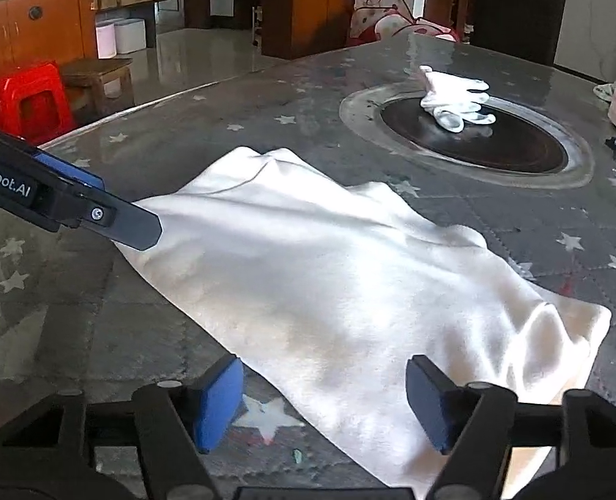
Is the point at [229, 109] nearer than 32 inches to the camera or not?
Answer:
Yes
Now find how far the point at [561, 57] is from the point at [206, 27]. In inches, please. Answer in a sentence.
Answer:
A straight line from the point at [206, 27] to the point at [561, 57] would be 142.8 inches long.
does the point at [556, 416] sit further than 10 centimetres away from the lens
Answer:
No
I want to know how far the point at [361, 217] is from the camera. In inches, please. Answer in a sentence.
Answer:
In camera coordinates, the point at [361, 217] has a depth of 11.6 inches.
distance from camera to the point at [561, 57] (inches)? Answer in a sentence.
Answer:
The distance between the lens and the point at [561, 57] is 139.0 inches.
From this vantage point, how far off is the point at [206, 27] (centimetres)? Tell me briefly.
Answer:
The point at [206, 27] sits 437.4 centimetres from the camera.
